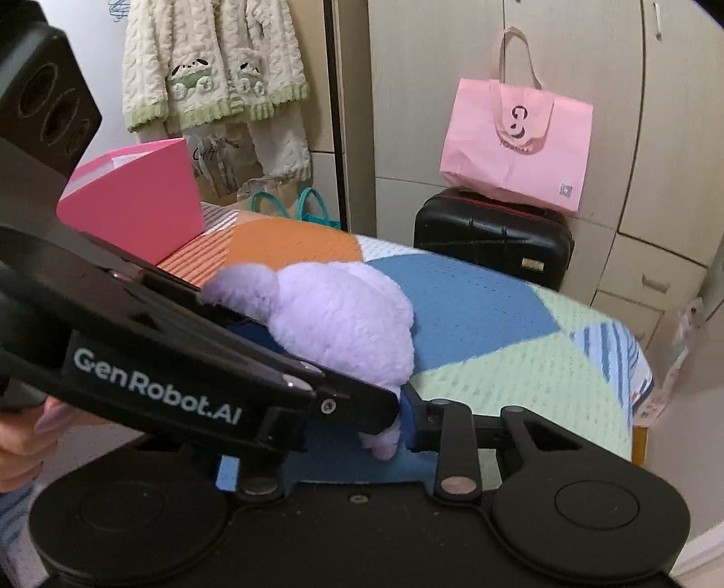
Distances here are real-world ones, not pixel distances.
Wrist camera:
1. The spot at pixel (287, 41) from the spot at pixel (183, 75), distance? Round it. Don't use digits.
thirty-three centimetres
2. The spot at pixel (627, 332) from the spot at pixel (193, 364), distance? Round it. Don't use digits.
thirty centimetres
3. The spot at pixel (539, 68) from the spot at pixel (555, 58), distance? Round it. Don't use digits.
five centimetres
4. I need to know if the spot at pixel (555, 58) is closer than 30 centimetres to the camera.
no
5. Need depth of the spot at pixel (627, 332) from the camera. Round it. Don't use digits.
twenty-one centimetres
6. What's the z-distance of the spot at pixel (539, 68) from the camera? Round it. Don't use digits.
fifty-four centimetres
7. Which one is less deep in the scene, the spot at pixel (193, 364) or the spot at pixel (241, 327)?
the spot at pixel (193, 364)
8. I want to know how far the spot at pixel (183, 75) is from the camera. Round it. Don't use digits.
sixty-three centimetres
